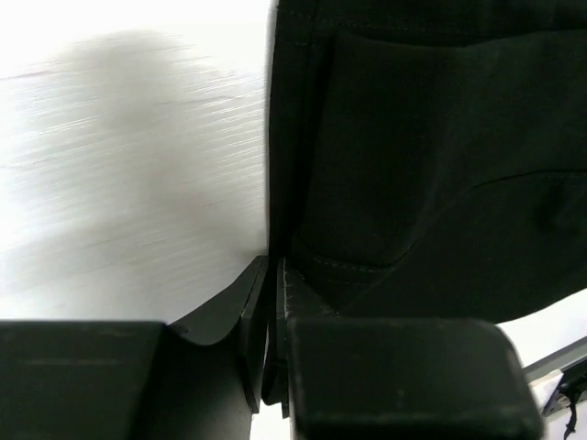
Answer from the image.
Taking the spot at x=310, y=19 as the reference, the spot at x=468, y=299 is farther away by 4.3 in.
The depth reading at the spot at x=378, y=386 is 1.2 in.
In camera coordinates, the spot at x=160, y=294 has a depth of 5.5 in.
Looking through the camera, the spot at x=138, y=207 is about 4.7 in away.
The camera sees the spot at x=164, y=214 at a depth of 4.9 in.
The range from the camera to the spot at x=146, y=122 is 4.2 in.
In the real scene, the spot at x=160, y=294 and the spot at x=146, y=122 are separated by 2.6 in, point to point.
